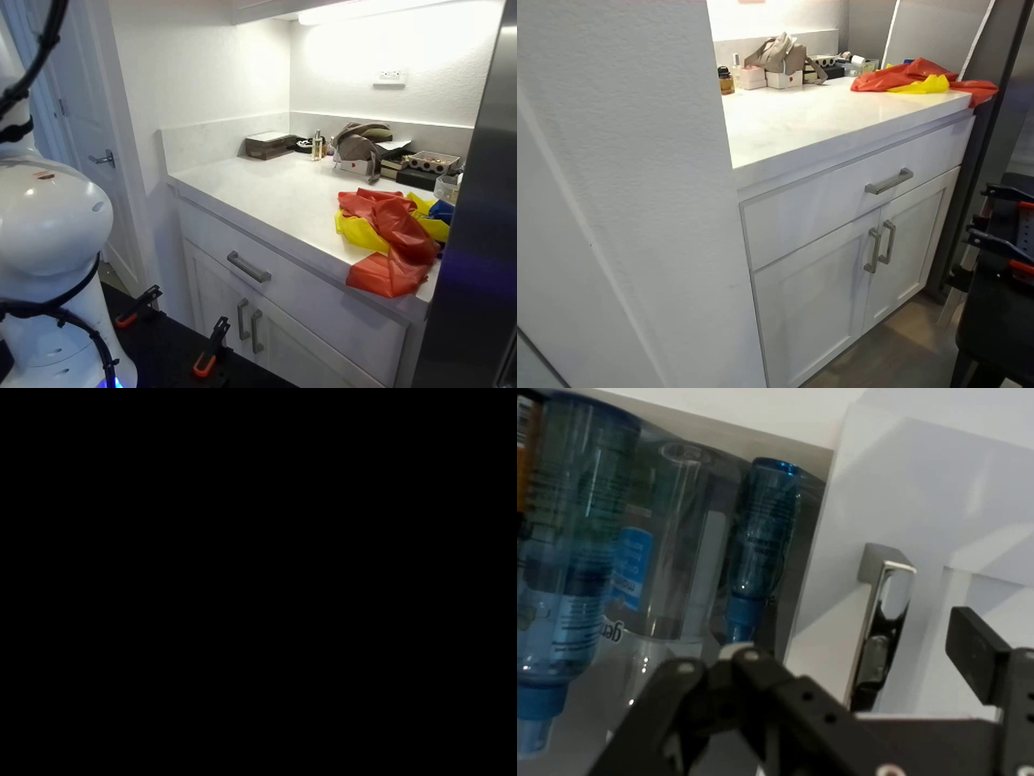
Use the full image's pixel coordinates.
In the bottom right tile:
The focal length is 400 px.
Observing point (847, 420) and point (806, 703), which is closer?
point (806, 703)

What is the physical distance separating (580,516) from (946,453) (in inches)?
7.18

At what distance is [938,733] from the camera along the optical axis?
0.089 metres

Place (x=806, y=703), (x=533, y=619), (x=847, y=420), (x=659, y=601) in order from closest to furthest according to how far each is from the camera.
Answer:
1. (x=806, y=703)
2. (x=847, y=420)
3. (x=533, y=619)
4. (x=659, y=601)

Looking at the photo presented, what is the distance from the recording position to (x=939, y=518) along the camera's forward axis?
0.169 m

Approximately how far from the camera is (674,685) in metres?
0.105

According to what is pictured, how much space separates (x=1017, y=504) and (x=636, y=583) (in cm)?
21.2

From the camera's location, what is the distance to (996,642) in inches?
5.03

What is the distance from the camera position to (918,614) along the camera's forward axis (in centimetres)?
17.3

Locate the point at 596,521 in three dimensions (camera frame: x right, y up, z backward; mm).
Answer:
(-97, 32, -217)

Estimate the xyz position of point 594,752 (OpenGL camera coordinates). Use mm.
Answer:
(-136, -129, -303)

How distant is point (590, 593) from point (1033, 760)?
8.48 inches

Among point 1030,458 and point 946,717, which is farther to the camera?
point 1030,458

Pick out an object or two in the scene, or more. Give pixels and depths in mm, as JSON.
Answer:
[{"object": "handle", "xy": [885, 625], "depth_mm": 143}]

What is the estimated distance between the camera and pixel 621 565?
24.9 centimetres

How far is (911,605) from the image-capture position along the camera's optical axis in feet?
0.564

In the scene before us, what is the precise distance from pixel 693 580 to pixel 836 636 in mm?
128

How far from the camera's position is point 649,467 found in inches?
9.76
